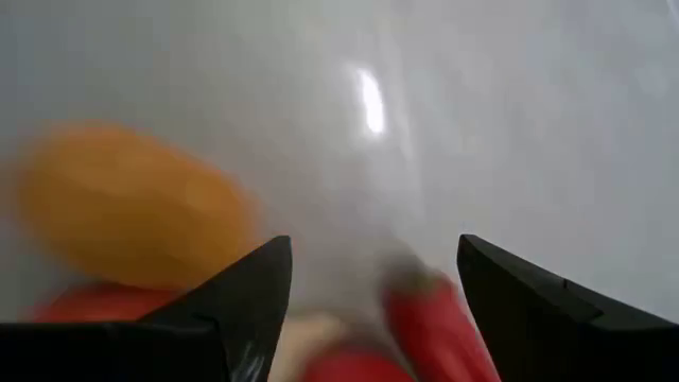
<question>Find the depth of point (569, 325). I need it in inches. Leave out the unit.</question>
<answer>2.4</answer>
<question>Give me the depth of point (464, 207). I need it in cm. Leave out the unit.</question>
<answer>20.5</answer>
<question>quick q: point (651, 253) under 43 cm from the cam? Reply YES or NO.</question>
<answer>YES</answer>
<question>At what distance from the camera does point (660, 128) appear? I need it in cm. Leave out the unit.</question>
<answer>22.2</answer>
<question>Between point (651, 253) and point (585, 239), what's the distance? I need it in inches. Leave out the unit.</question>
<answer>2.0</answer>
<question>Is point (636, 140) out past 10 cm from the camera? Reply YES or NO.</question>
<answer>YES</answer>
